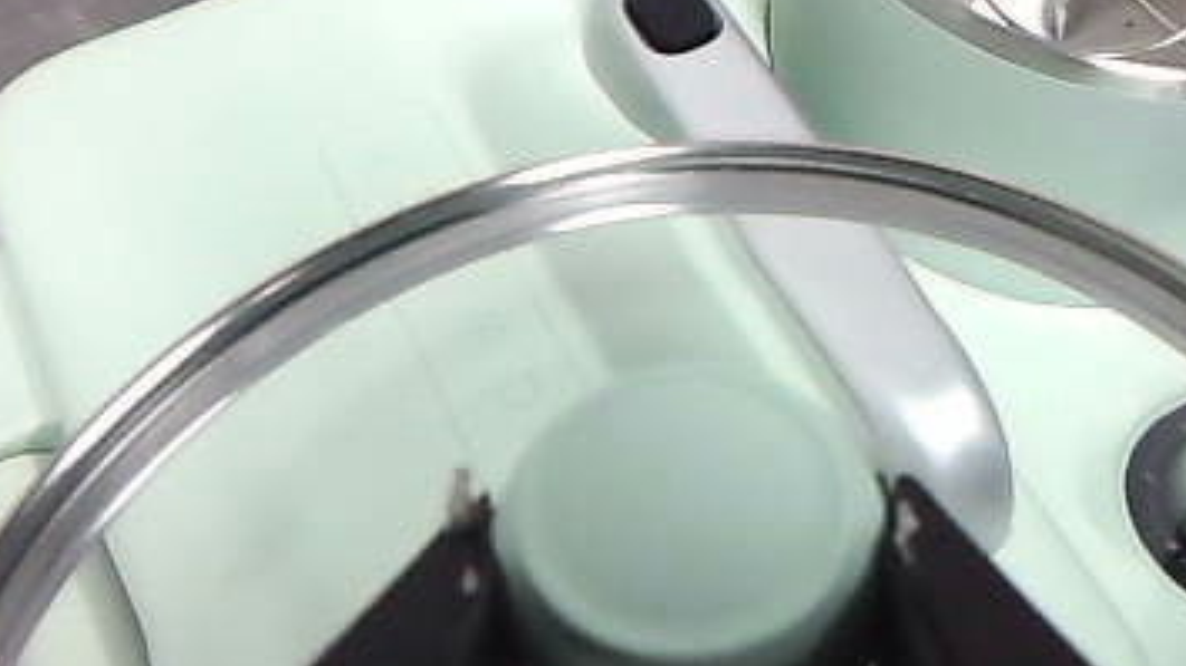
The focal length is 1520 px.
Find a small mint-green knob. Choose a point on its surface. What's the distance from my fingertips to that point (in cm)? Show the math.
Where the fingertips would meet: pixel (704, 540), depth: about 12.3 cm
Small mint-green knob: pixel (691, 523), depth: about 11.0 cm
Ahead = object depth - fingertip depth = 11.0 - 12.3 = -1.3 cm
Right of the fingertips: about -0.1 cm
Down from the fingertips: about -0.4 cm
Total distance = sqrt(ahead^2 + right^2 + down^2) = sqrt((-1.3)^2 + (-0.1)^2 + (-0.4)^2) = 1.4 cm
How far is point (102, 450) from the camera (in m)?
0.163
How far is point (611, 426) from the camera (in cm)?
11.8
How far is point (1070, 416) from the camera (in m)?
0.339
